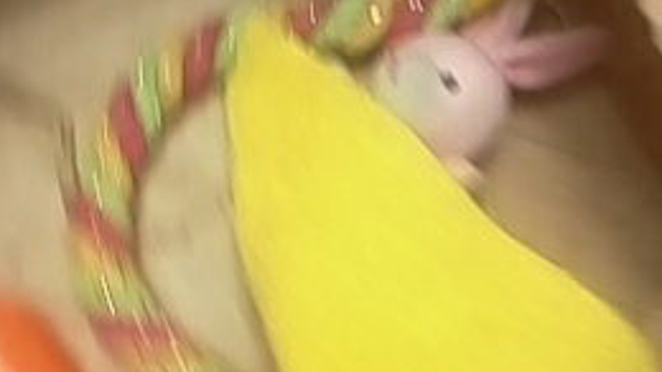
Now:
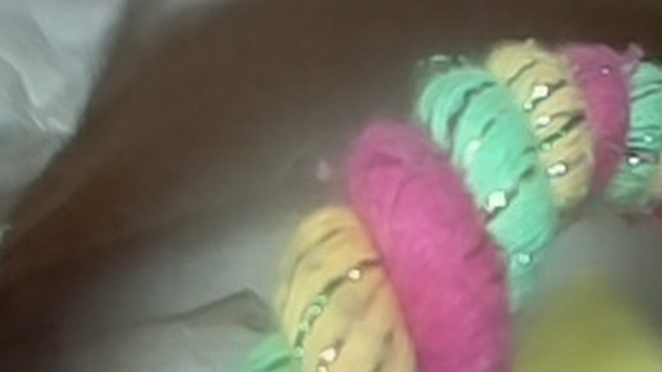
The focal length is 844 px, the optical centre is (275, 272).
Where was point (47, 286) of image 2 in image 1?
out of view
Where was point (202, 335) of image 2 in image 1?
out of view
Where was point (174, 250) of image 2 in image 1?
out of view
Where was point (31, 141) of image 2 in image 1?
out of view
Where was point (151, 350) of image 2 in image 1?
out of view
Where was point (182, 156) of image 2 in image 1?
out of view
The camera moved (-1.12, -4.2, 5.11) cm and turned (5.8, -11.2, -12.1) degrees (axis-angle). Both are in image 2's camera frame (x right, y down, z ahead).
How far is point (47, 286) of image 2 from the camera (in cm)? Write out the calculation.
Match in image 1: out of view, so can't triangulate
Estimated depth ≈ 20.6 cm
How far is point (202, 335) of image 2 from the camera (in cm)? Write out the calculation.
Match in image 1: out of view, so can't triangulate
Estimated depth ≈ 20.4 cm
